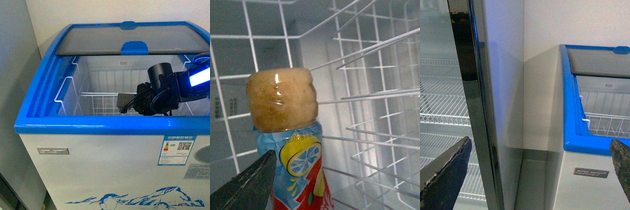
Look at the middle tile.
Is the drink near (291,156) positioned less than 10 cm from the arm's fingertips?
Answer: yes
